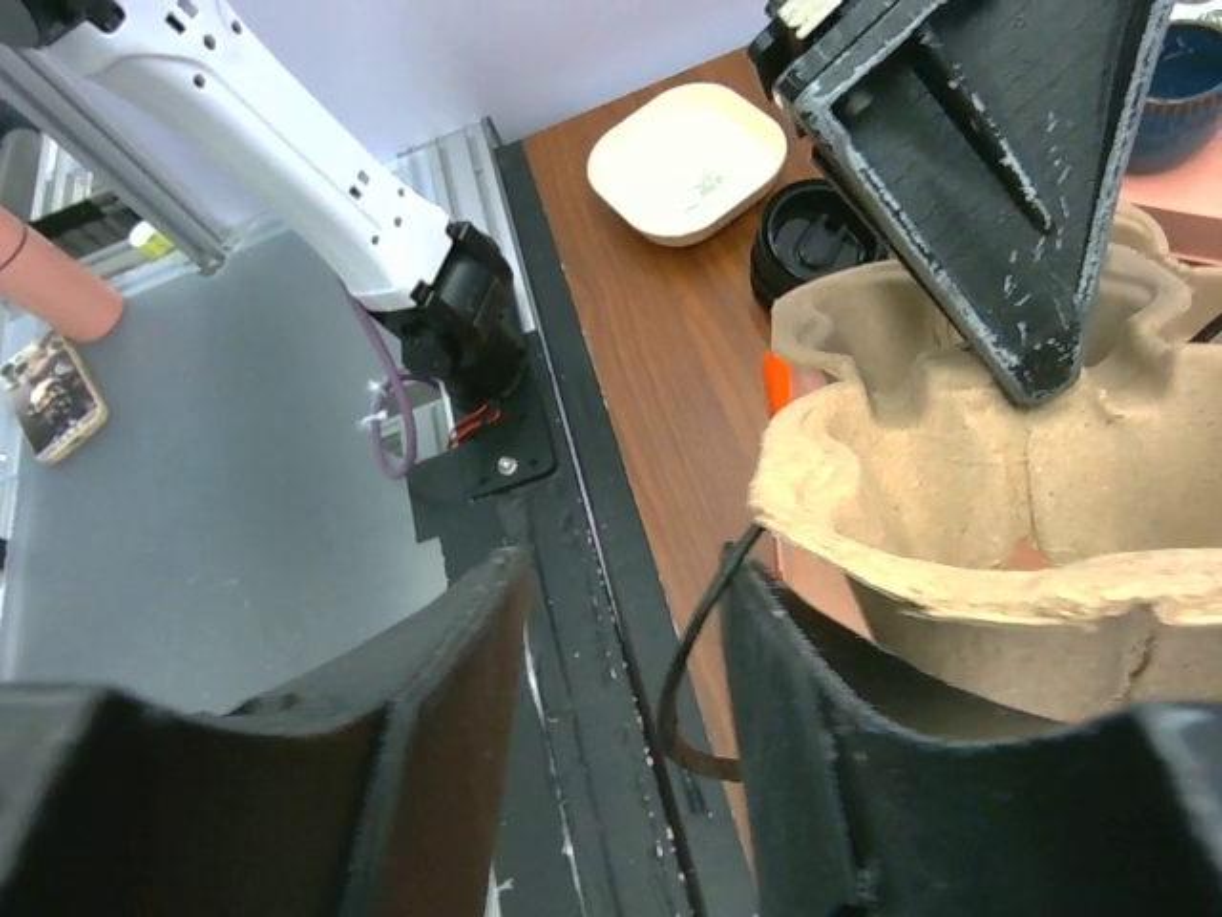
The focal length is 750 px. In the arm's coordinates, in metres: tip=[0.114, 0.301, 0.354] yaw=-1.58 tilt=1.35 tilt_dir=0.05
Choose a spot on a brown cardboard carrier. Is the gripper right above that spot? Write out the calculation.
Brown cardboard carrier: at (902, 472)
Going straight down, the gripper lands at: (758, 750)
Error right in the picture ≈ 0.059 m
Error up in the picture ≈ 0.024 m
Picture right, in the arm's axes = (cos(yaw), sin(yaw)) = (cos(-1.58), sin(-1.58)) = (-0.009, -1.000)
Picture up, in the arm's axes = (-sin(yaw), cos(yaw)) = (1.000, -0.009)
Move = error right × picture right + error up × picture up = 0.059 × (-0.009, -1.000) + 0.024 × (1.000, -0.009) = (0.023, -0.059) m
Goal = tip + move = (0.114, 0.301) + (0.023, -0.059) = (0.137, 0.242) m
Distance to move = √(0.023² + (-0.059)²) = 0.063 m
Lined up (within 0.02 m)? 0.063 ≥ 0.02, so no
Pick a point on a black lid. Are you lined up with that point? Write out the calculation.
Black lid: at (812, 237)
Going straight down, the gripper lands at: (758, 750)
Error right in the picture ≈ 0.067 m
Error up in the picture ≈ 0.330 m
Picture right, in the arm's axes = (cos(yaw), sin(yaw)) = (cos(-1.58), sin(-1.58)) = (-0.009, -1.000)
Picture up, in the arm's axes = (-sin(yaw), cos(yaw)) = (1.000, -0.009)
Move = error right × picture right + error up × picture up = 0.067 × (-0.009, -1.000) + 0.330 × (1.000, -0.009) = (0.329, -0.070) m
Goal = tip + move = (0.114, 0.301) + (0.329, -0.070) = (0.443, 0.231) m
Distance to move = √(0.329² + (-0.070)²) = 0.336 m
Lined up (within 0.02 m)? 0.336 ≥ 0.02, so no
